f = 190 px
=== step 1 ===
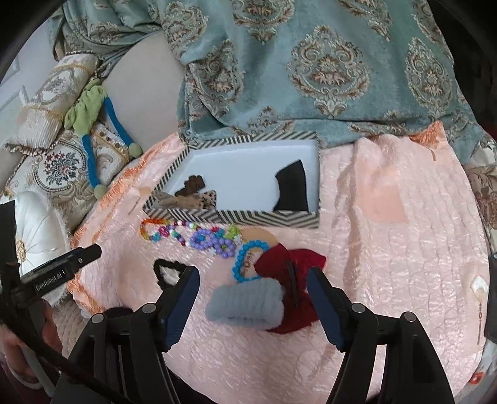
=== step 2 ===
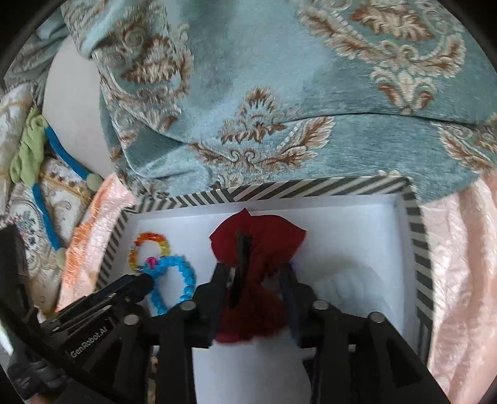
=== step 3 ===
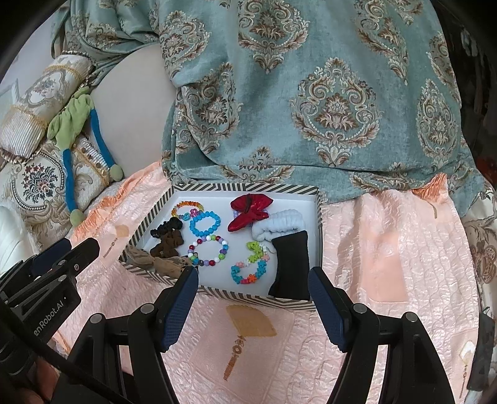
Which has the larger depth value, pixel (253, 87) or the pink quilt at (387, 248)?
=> I think pixel (253, 87).
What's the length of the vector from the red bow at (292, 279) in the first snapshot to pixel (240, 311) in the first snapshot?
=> Roughly 2.6 in.
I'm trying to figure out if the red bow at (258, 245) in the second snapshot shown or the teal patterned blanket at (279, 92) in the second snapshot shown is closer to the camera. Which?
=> The red bow is nearer the lens.
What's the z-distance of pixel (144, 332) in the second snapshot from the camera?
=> I'd say 2.4 in.
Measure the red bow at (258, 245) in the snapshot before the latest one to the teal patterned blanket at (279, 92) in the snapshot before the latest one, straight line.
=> Best guess: 6.2 in.
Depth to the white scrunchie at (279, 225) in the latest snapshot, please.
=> 11.5 in, roughly.
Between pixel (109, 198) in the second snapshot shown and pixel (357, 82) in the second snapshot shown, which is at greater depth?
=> Looks like pixel (109, 198) in the second snapshot shown.
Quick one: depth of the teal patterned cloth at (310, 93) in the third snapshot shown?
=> Estimated at 13.6 in.
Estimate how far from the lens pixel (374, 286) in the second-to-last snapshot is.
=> About 4.2 in.
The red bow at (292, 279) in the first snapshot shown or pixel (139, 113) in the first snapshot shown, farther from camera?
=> Looks like pixel (139, 113) in the first snapshot shown.
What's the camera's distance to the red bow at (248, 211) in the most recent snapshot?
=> About 12.4 in from the camera.
